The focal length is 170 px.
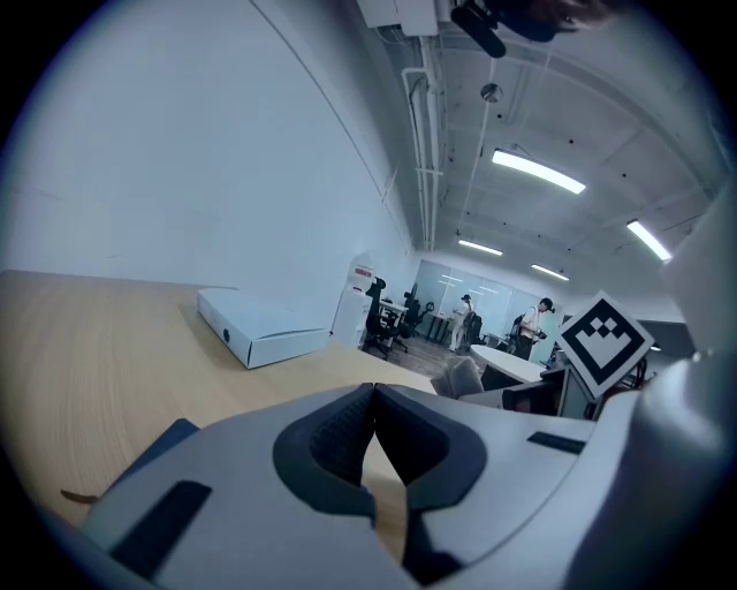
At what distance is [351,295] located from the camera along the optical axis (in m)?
2.034

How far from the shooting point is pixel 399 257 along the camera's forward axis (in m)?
3.868

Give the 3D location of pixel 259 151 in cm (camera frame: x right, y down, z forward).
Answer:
(-61.1, -79.3, 70.3)

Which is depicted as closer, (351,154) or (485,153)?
(351,154)

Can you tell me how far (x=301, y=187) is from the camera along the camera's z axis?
1071mm

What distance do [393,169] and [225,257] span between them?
2.591 metres

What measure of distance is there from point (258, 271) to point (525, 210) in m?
5.168

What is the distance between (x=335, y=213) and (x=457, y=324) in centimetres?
428.9

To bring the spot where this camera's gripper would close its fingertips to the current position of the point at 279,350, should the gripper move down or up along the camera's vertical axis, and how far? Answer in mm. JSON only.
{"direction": "down", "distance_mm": 64}

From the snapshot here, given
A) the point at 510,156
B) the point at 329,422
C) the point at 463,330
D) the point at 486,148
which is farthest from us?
the point at 463,330

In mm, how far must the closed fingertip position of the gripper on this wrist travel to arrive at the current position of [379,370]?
391

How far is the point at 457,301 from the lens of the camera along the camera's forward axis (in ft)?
16.098

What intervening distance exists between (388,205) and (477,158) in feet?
4.888

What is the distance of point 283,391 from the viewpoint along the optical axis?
26.4 cm

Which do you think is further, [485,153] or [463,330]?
[463,330]

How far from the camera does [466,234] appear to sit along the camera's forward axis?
16.017 ft

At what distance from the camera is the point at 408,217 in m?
3.704

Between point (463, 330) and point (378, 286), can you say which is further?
point (463, 330)

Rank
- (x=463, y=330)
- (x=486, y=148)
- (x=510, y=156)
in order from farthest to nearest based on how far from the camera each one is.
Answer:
(x=463, y=330), (x=486, y=148), (x=510, y=156)

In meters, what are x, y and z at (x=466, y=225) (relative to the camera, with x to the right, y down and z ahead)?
(2.926, -2.137, 4.732)

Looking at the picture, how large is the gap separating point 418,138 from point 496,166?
199.2cm

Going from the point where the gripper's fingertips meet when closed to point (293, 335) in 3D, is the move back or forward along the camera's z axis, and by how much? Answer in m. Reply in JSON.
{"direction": "forward", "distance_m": 0.251}

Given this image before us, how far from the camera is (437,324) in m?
4.838

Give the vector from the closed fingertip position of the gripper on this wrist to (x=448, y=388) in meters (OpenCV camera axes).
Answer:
(0.087, 0.061, 0.079)

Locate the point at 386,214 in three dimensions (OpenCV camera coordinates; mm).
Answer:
(246, -1273, 2613)

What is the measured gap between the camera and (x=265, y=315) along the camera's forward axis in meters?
0.401

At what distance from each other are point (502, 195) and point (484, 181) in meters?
0.578
